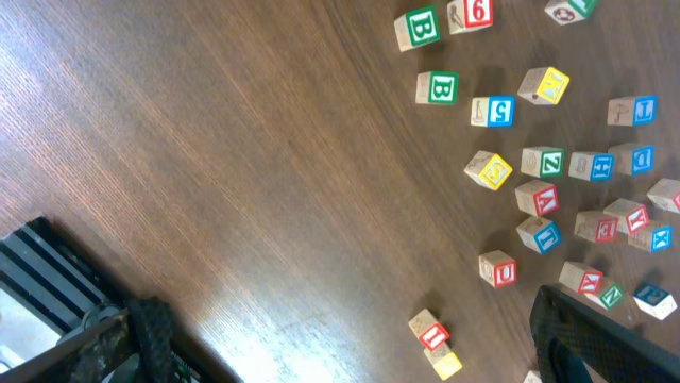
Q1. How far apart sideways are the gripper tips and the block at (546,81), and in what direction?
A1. Right 21.5cm.

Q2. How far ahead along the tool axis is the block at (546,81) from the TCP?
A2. ~30.3cm.

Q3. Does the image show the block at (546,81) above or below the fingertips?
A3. Above.

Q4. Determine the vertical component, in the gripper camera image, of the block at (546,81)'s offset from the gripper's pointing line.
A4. Up 1.9cm.

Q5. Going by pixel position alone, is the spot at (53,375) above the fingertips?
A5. No.

